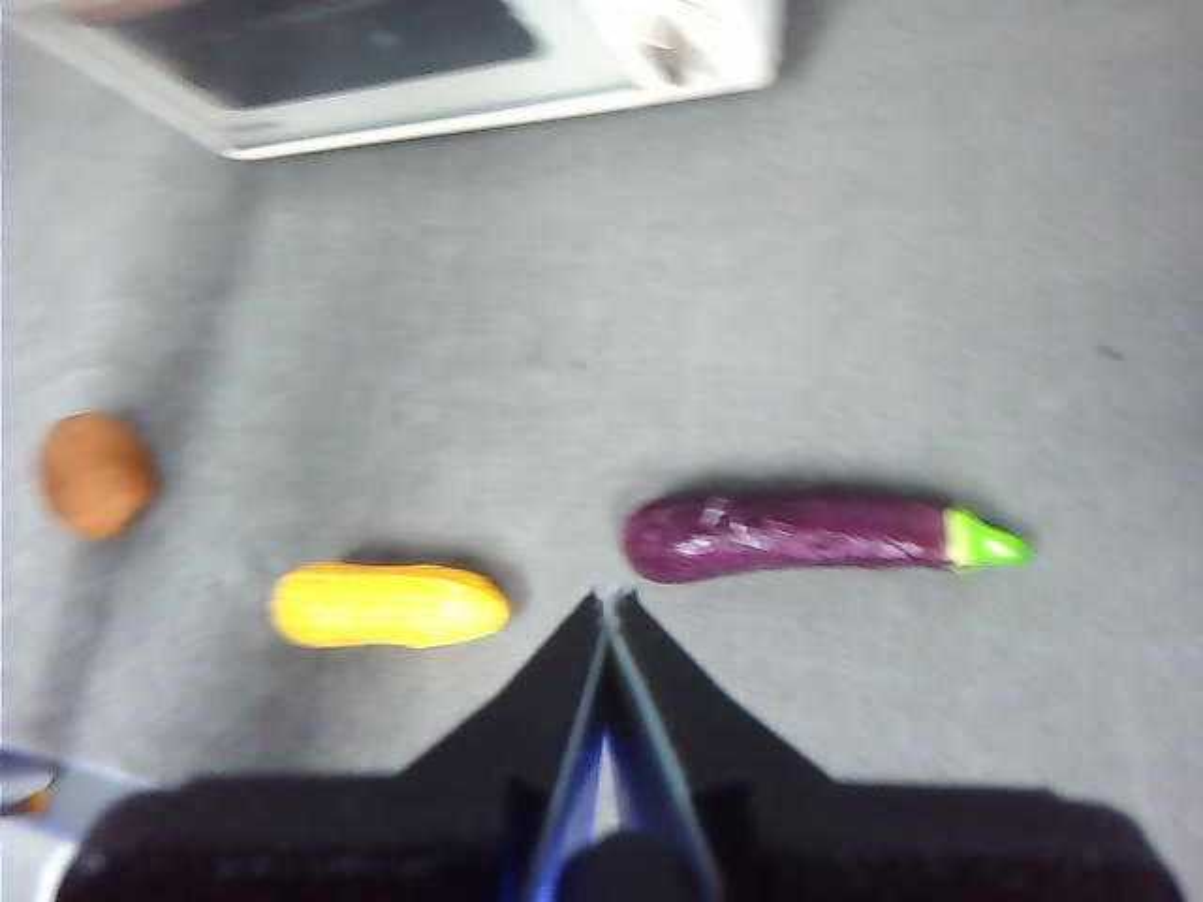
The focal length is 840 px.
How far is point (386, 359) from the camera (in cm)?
51.1
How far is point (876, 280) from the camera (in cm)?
40.3
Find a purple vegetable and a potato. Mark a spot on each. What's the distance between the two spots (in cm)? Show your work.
Purple vegetable: at (683, 536), depth ≈ 37.5 cm
Potato: at (98, 468), depth ≈ 52.6 cm
Gap across the image ≈ 35.0 cm
Depth gap = 52.6 - 37.5 = 15.1 cm
Distance = √(gap across the image² + depth gap²) = √(35.0² + 15.1²) = 38.1 cm
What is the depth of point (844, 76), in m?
0.431
